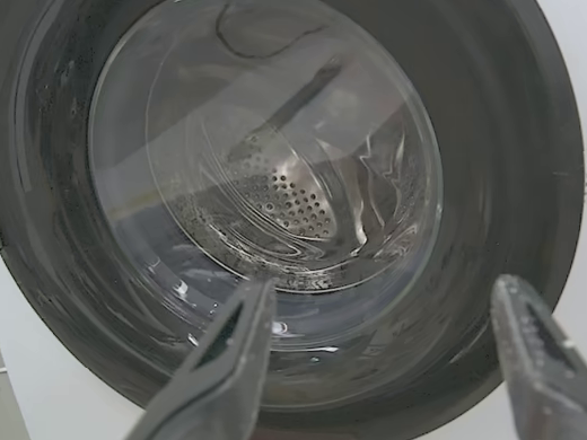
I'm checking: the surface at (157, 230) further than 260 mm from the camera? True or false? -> True.
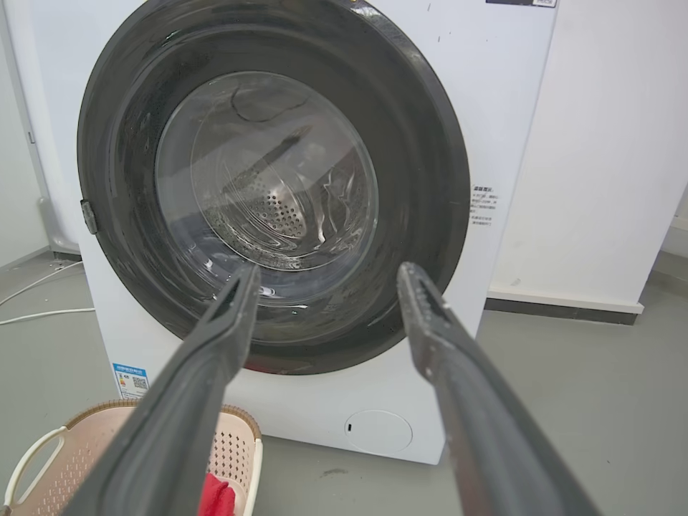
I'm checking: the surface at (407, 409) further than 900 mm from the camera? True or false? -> False.
